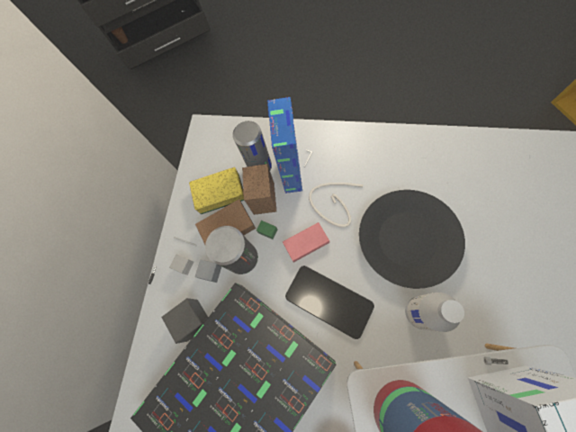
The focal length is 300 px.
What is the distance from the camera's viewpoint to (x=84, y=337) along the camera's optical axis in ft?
2.400

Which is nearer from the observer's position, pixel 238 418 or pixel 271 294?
pixel 238 418

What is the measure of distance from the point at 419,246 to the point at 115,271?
0.769 meters

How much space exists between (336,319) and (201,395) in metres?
0.257

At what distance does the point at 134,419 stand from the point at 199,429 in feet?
0.360

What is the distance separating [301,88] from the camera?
183.2 centimetres

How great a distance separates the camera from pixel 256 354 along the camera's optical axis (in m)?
0.498

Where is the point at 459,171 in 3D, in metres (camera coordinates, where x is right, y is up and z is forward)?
(0.351, 0.091, 0.616)

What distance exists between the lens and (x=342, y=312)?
0.546 meters

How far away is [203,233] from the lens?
600 millimetres

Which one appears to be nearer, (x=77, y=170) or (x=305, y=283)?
(x=305, y=283)

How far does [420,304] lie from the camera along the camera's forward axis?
0.463 meters

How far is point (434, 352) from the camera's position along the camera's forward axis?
518mm

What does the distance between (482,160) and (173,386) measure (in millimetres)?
720

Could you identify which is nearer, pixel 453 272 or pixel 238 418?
pixel 238 418

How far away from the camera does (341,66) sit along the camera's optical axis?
1.854 m

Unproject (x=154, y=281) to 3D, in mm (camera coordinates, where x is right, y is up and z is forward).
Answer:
(-271, -132, 610)

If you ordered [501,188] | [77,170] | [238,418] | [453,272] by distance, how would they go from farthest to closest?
[77,170] > [501,188] > [453,272] > [238,418]

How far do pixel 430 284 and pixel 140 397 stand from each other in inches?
21.95

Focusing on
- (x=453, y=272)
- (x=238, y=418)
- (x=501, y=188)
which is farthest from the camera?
(x=501, y=188)

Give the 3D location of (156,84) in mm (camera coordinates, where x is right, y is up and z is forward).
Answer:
(-861, 861, 1965)

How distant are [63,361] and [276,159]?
668 mm

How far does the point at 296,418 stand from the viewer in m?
0.463
